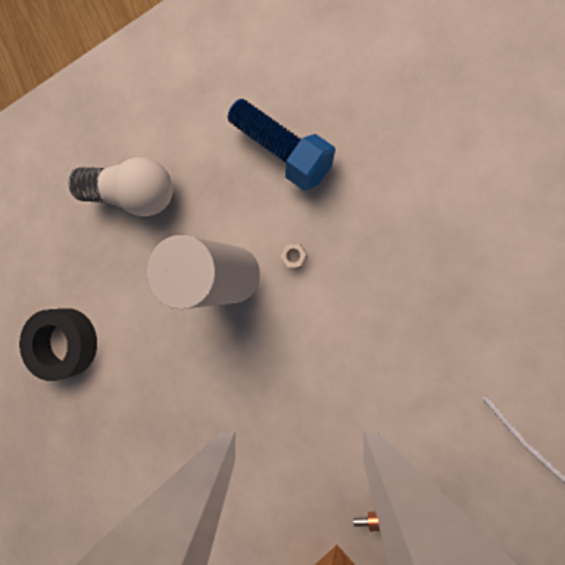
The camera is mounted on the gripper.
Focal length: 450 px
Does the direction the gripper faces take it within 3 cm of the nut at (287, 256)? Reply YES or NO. NO
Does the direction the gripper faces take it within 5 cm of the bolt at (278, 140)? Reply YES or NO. NO
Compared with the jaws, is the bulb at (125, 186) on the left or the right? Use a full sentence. With the gripper as reference, the bulb at (125, 186) sits to the left.
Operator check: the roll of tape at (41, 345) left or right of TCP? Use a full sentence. The lateral correction needed for the roll of tape at (41, 345) is to the left.
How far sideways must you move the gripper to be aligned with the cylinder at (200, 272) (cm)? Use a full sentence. Lining my fingers up with the cylinder at (200, 272) takes a sideways move of 5.6 cm to the left.
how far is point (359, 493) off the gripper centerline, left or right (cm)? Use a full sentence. The side offset from the fingertips to point (359, 493) works out to 4.1 cm to the right.
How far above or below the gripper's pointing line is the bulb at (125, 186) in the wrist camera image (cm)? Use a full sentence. For the arm to point straight at the bulb at (125, 186), its up/down shift in the gripper's own frame is 10.1 cm up.
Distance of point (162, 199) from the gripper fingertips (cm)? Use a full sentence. The straight-line distance between the gripper tips and point (162, 199) is 23.4 cm.
